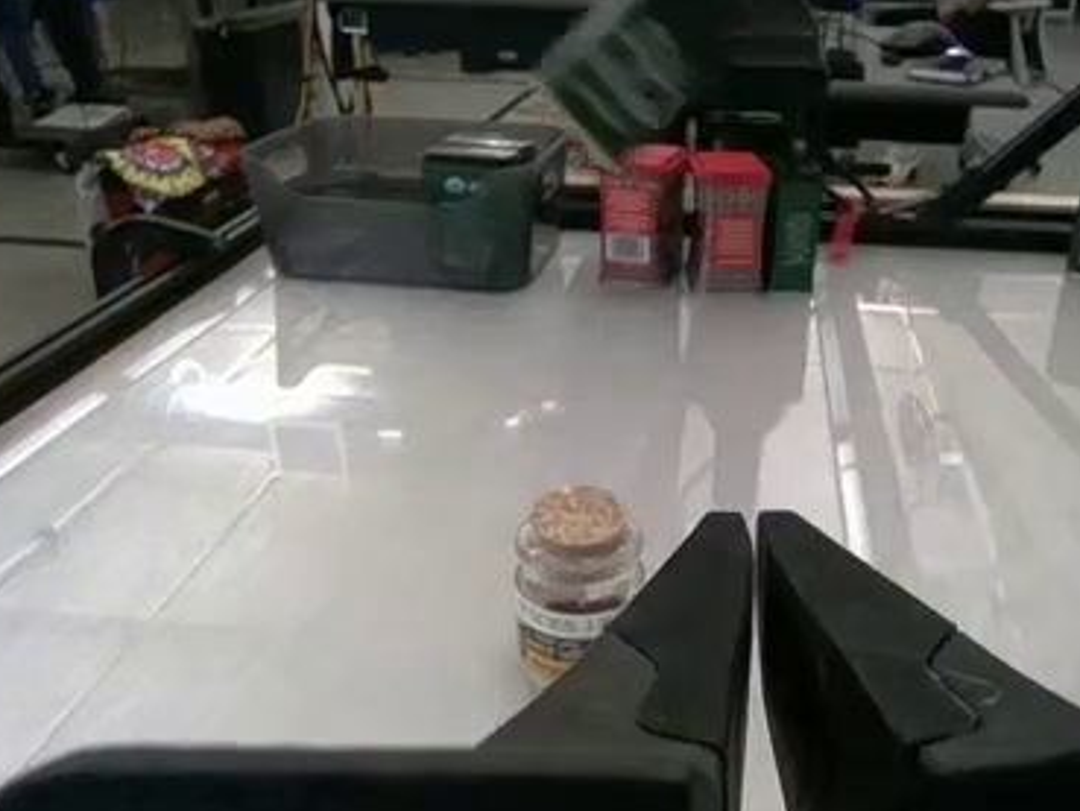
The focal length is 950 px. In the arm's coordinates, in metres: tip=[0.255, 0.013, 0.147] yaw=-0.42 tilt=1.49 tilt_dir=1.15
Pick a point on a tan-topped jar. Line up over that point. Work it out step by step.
Tan-topped jar: pixel (575, 584)
Where the gripper would land: below the picture
Error right in the picture ≈ -0.035 m
Error up in the picture ≈ 0.137 m
Picture right, in the arm's axes = (cos(yaw), sin(yaw)) = (cos(-0.42), sin(-0.42)) = (0.913, -0.408)
Picture up, in the arm's axes = (-sin(yaw), cos(yaw)) = (0.408, 0.913)
Move = error right × picture right + error up × picture up = -0.035 × (0.913, -0.408) + 0.137 × (0.408, 0.913) = (0.024, 0.139) m
New position = tip + move = (0.255, 0.013) + (0.024, 0.139) = (0.279, 0.152) m
Distance to move = √(0.024² + 0.139²) = 0.141 m
Lined up before the move (within 0.02 m)? 0.141 ≥ 0.02, so no
